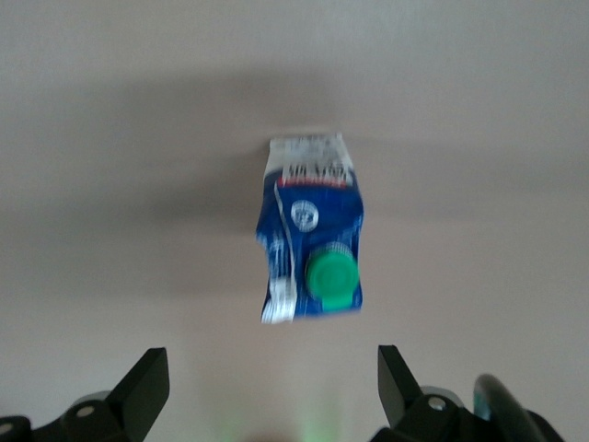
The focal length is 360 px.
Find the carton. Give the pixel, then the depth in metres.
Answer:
(313, 240), 0.208 metres

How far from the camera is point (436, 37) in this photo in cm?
33.1

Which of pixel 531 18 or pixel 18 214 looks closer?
pixel 531 18

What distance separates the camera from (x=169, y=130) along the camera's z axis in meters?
0.369

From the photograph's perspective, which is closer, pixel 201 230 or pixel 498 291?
pixel 201 230

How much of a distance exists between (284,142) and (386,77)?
118 millimetres

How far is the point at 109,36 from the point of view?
1.086 feet

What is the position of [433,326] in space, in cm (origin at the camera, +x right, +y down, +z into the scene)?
(18.8, 14.2, 48.5)

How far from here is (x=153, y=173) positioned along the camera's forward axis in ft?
1.280

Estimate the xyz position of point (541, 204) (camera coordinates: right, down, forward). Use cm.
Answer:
(28.1, -2.0, 40.5)

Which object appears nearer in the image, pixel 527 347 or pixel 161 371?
pixel 161 371

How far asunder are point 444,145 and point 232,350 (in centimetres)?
38.4

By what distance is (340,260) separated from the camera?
0.686ft

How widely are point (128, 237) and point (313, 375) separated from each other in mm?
325

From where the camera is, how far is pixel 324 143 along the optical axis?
34.7 cm

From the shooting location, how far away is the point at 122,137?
37.3 cm

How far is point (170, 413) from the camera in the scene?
22.33 inches

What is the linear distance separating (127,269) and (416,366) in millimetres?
424
